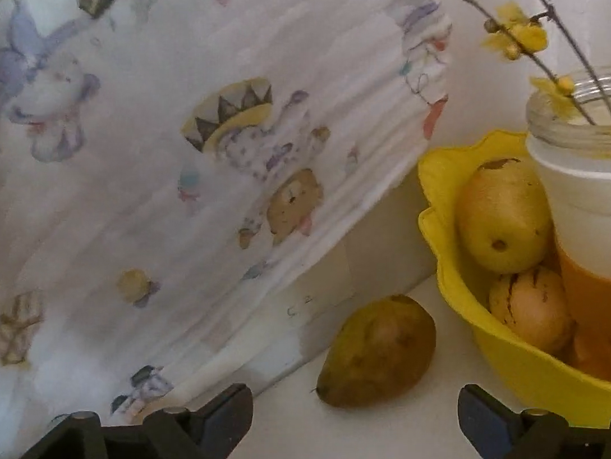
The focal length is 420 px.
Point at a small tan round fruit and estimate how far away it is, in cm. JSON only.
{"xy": [504, 218], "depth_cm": 18.4}
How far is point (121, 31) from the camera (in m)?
0.110
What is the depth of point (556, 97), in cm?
14.0
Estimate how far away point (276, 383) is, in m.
0.256
